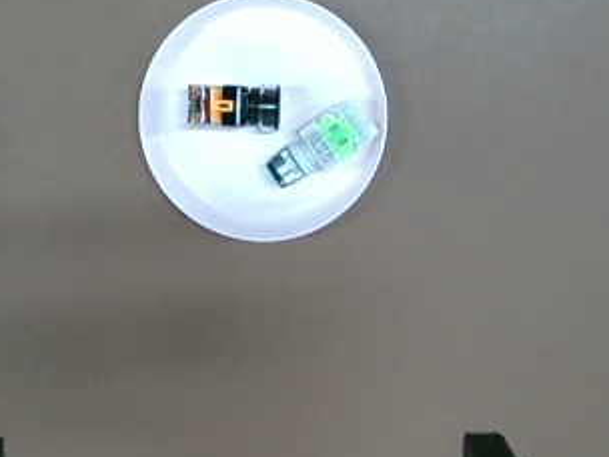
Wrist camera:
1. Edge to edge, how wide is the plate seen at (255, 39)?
Roughly 18.6 centimetres.
